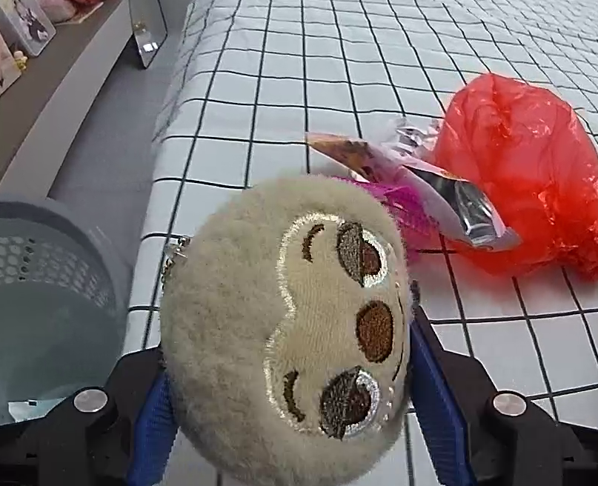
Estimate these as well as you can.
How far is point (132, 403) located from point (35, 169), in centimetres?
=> Best guess: 108.2 cm.
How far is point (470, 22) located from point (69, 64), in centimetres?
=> Best guess: 110.5 cm.
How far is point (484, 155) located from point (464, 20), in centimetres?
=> Best guess: 39.1 cm.
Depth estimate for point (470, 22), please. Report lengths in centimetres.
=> I'd say 49.9 cm.
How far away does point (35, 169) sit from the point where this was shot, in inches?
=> Estimated at 37.6 in.
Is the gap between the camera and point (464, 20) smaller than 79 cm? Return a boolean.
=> True
